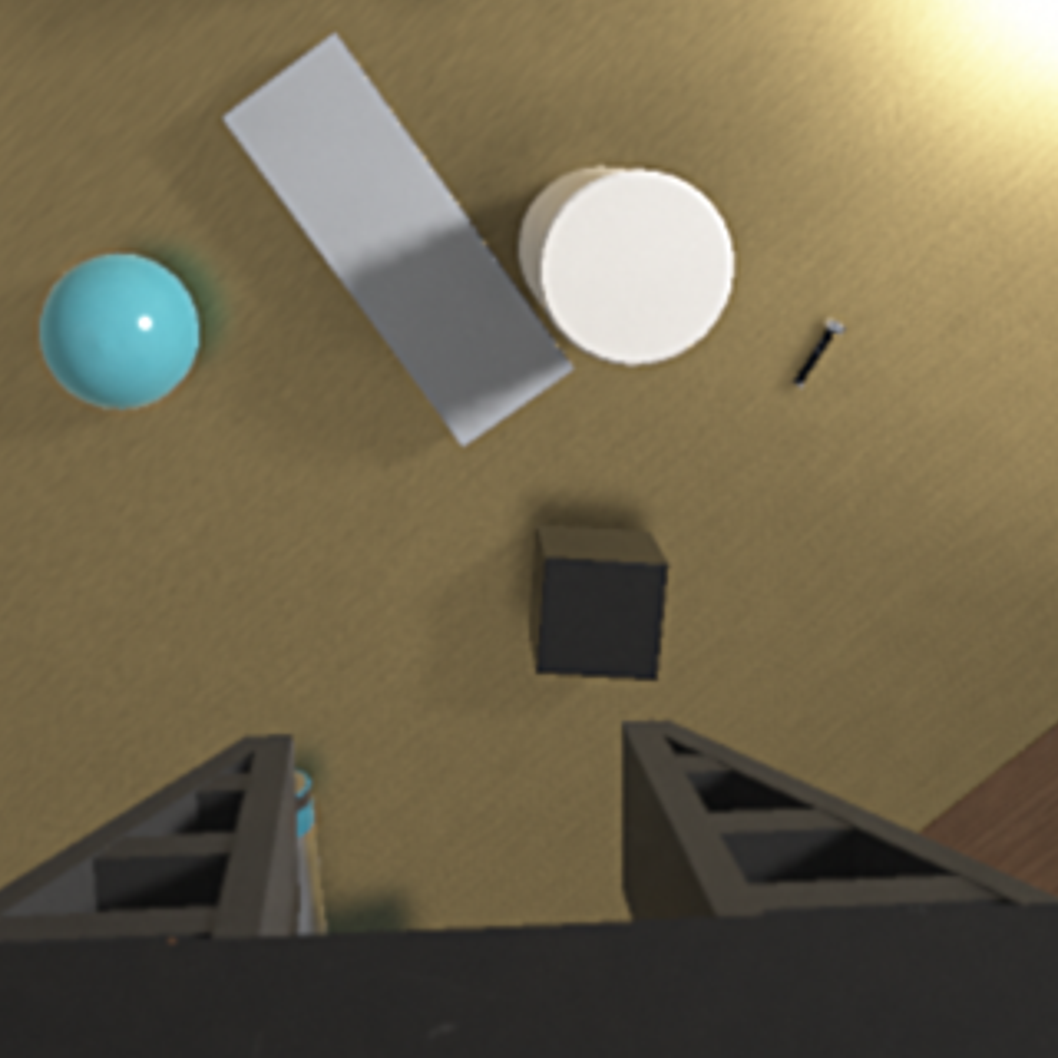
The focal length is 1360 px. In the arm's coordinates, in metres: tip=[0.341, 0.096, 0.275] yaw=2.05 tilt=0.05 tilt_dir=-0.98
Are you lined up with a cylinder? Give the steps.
Cylinder: at (626, 262)
Where the gripper would land: (445, 359)
Error right in the image ≈ 0.043 m
Error up in the image ≈ 0.030 m
Image right, in the arm's axes = (cos(yaw), sin(yaw)) = (cos(2.05), sin(2.05)) = (-0.461, 0.887)
Image up, in the arm's axes = (-sin(yaw), cos(yaw)) = (-0.887, -0.461)
Move = error right * image right + error up * image up = 0.043 * (-0.461, 0.887) + 0.030 * (-0.887, -0.461) = (-0.046, 0.024) m
Goal = tip + move = (0.341, 0.096) + (-0.046, 0.024) = (0.295, 0.120) m
Distance to move = sqrt((-0.046)^2 + 0.024^2) = 0.052 m
Lined up (within 0.02 m)? 0.052 >= 0.02, so no
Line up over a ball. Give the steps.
Ball: at (120, 332)
Where the gripper would land: (445, 359)
Error right in the image ≈ -0.084 m
Error up in the image ≈ 0.012 m
Image right, in the arm's axes = (cos(yaw), sin(yaw)) = (cos(2.05), sin(2.05)) = (-0.461, 0.887)
Image up, in the arm's axes = (-sin(yaw), cos(yaw)) = (-0.887, -0.461)
Move = error right * image right + error up * image up = -0.084 * (-0.461, 0.887) + 0.012 * (-0.887, -0.461) = (0.028, -0.080) m
Goal = tip + move = (0.341, 0.096) + (0.028, -0.080) = (0.369, 0.016) m
Distance to move = sqrt(0.028^2 + (-0.080)^2) = 0.085 m
Lined up before the move (within 0.02 m)? 0.085 >= 0.02, so no
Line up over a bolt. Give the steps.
Bolt: at (831, 332)
Where the gripper would land: (445, 359)
Error right in the image ≈ 0.111 m
Error up in the image ≈ 0.002 m
Image right, in the arm's axes = (cos(yaw), sin(yaw)) = (cos(2.05), sin(2.05)) = (-0.461, 0.887)
Image up, in the arm's axes = (-sin(yaw), cos(yaw)) = (-0.887, -0.461)
Move = error right * image right + error up * image up = 0.111 * (-0.461, 0.887) + 0.002 * (-0.887, -0.461) = (-0.053, 0.098) m
Goal = tip + move = (0.341, 0.096) + (-0.053, 0.098) = (0.288, 0.194) m
Distance to move = sqrt((-0.053)^2 + 0.098^2) = 0.111 m
Lined up before the move (within 0.02 m)? 0.111 >= 0.02, so no
